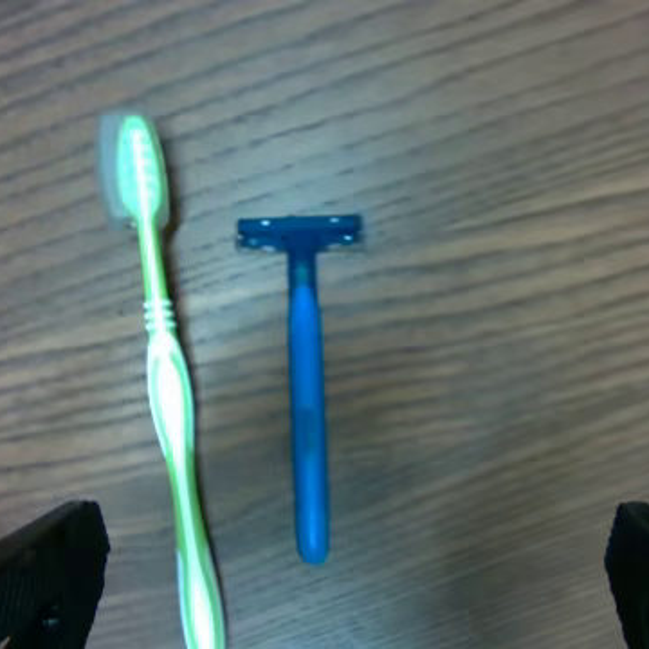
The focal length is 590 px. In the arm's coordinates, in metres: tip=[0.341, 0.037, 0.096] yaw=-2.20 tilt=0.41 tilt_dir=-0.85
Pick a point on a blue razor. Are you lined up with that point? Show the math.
Blue razor: at (294, 235)
Going straight down, the gripper lands at: (320, 421)
Offset right in the picture ≈ -0.009 m
Offset up in the picture ≈ 0.059 m
Picture right, in the arm's axes = (cos(yaw), sin(yaw)) = (cos(-2.20), sin(-2.20)) = (-0.589, -0.808)
Picture up, in the arm's axes = (-sin(yaw), cos(yaw)) = (0.808, -0.589)
Move = offset right * picture right + offset up * picture up = -0.009 * (-0.589, -0.808) + 0.059 * (0.808, -0.589) = (0.053, -0.027) m
Goal = tip + move = (0.341, 0.037) + (0.053, -0.027) = (0.394, 0.010) m
Length of the move = sqrt(0.053^2 + (-0.027)^2) = 0.059 m
Lined up (within 0.02 m)? 0.059 >= 0.02, so no
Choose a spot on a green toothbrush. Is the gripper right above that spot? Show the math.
Green toothbrush: at (130, 164)
Going straight down, the gripper lands at: (320, 421)
Offset right in the picture ≈ -0.058 m
Offset up in the picture ≈ 0.079 m
Picture right, in the arm's axes = (cos(yaw), sin(yaw)) = (cos(-2.20), sin(-2.20)) = (-0.589, -0.808)
Picture up, in the arm's axes = (-sin(yaw), cos(yaw)) = (0.808, -0.589)
Move = offset right * picture right + offset up * picture up = -0.058 * (-0.589, -0.808) + 0.079 * (0.808, -0.589) = (0.098, 0.000) m
Goal = tip + move = (0.341, 0.037) + (0.098, 0.000) = (0.439, 0.037) m
Length of the move = sqrt(0.098^2 + 0.000^2) = 0.098 m
Lined up (within 0.02 m)? 0.098 >= 0.02, so no
